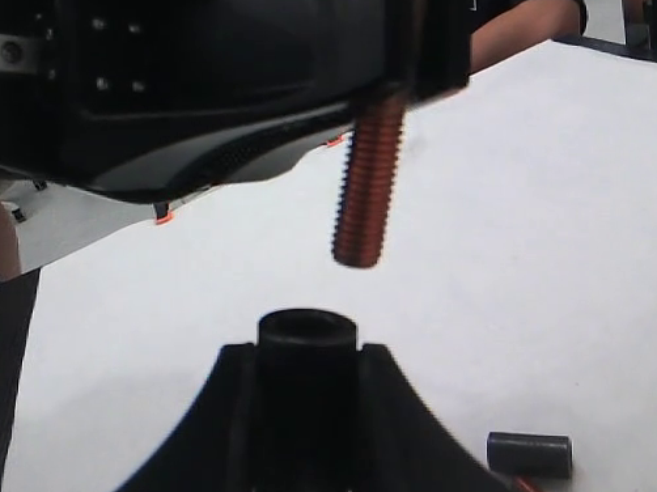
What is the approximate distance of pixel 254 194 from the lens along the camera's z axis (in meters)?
0.643

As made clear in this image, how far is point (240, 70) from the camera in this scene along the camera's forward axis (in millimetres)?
107

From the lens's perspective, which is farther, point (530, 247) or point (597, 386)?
point (530, 247)

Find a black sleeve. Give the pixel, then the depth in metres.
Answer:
(305, 414), 0.106 metres

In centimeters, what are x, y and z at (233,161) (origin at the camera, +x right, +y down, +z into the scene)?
(-2.0, -1.8, 13.2)

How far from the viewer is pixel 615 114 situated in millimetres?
552

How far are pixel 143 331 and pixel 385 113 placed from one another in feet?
1.398

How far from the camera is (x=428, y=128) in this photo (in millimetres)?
644

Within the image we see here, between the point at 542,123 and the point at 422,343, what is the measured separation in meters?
0.286

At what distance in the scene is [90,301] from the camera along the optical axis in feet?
1.836

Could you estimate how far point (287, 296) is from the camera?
47.4 cm

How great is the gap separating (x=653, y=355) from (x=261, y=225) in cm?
34.2

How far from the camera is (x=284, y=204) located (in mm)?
603

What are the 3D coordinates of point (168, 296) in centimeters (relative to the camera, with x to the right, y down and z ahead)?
(-13.3, 4.2, 52.8)

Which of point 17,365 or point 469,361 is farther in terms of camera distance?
point 17,365

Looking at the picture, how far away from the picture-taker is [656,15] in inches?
25.17

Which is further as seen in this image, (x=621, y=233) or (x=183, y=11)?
(x=621, y=233)
